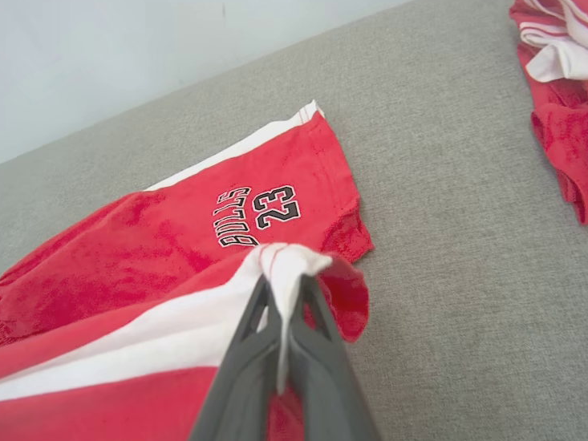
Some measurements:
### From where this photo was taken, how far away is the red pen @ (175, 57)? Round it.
I don't see the red pen anywhere in the frame.

### Where in the image do you see any garment, and how far from the camera (in centimetres)?
(147, 272), 29 centimeters

